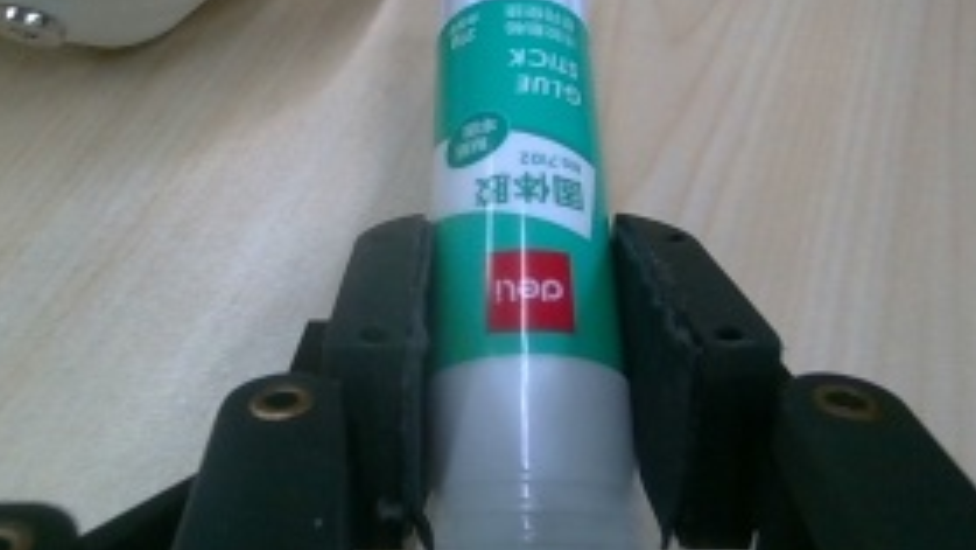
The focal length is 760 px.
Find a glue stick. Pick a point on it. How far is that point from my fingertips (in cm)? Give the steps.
Where the fingertips would meet: at (512, 282), depth ≈ 11.4 cm
Glue stick: at (526, 383), depth ≈ 8.2 cm
Ahead = object depth − fingertip depth = 8.2 − 11.4 = -3.2 cm
Right of the fingertips ≈ -0.1 cm
Down from the fingertips ≈ 0.9 cm
Straight-line distance = √(ahead² + right² + down²) = √((-3.2)² + (-0.1)² + 0.9²) = 3.3 cm
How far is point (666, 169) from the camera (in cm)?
14.1
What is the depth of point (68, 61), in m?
0.135
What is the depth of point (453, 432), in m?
0.083
